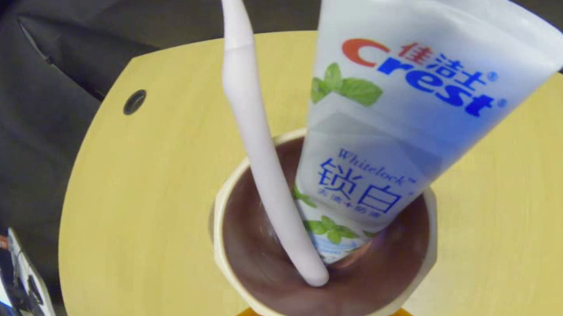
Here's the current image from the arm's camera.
Looking at pixel (x=152, y=315) and pixel (x=153, y=138), the camera sits closer to pixel (x=152, y=315).
Pixel (x=136, y=247) lies at roughly 233 millimetres from the camera.
The direct distance between pixel (x=136, y=247) and pixel (x=184, y=226) works out to 74 millimetres.
